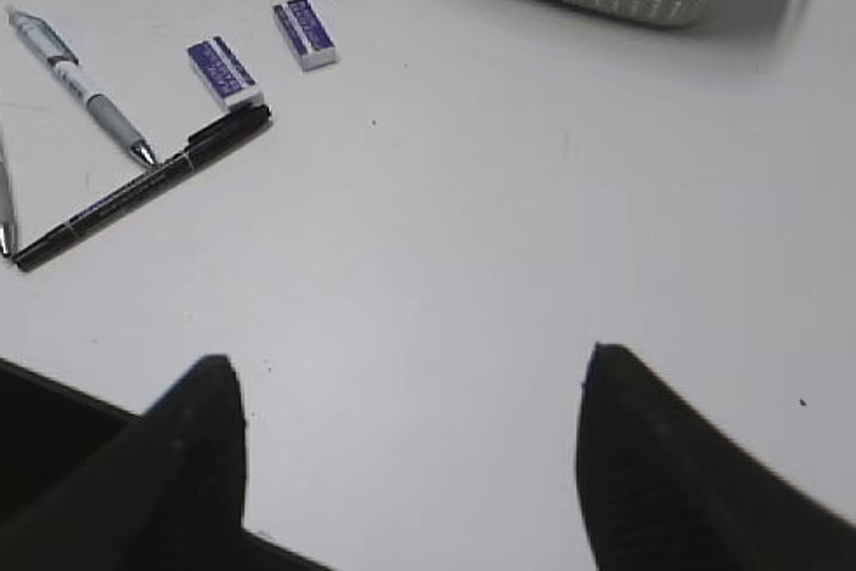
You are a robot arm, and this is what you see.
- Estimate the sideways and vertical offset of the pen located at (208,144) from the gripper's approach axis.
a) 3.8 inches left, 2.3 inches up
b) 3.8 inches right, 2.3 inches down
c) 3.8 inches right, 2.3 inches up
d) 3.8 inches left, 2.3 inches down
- d
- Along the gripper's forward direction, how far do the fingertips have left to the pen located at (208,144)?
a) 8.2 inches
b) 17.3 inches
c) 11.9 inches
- c
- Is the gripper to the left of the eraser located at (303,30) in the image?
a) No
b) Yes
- a
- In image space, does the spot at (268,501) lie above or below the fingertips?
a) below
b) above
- a
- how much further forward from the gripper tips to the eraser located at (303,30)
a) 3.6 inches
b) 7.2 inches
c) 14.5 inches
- c
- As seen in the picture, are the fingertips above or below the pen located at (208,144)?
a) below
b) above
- a
